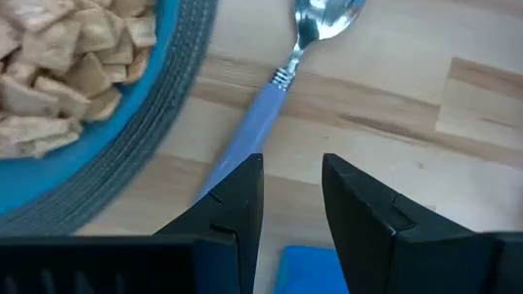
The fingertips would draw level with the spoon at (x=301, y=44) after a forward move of 3 in.
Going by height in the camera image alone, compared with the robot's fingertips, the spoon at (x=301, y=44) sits higher.
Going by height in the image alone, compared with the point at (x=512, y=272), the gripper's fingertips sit higher.
